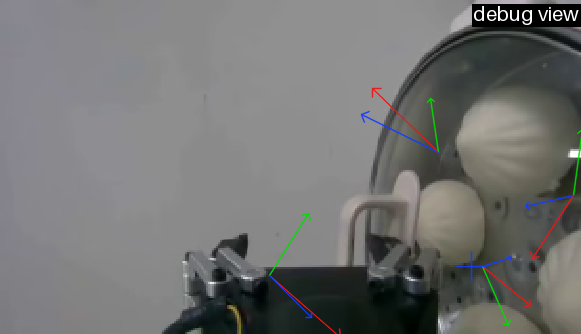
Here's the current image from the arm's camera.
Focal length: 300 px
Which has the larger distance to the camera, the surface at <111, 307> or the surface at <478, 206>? The surface at <111, 307>.
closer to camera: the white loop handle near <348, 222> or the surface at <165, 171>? The white loop handle near <348, 222>.
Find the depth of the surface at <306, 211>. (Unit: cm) 51.7 cm.
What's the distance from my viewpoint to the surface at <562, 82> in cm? 19.0 cm.
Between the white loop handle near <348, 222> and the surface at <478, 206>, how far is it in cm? 11.9 cm.
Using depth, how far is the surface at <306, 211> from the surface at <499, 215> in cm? 31.5 cm.
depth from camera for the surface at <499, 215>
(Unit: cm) 23.9 cm.
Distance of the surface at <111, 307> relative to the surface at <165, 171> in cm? 25.6 cm.
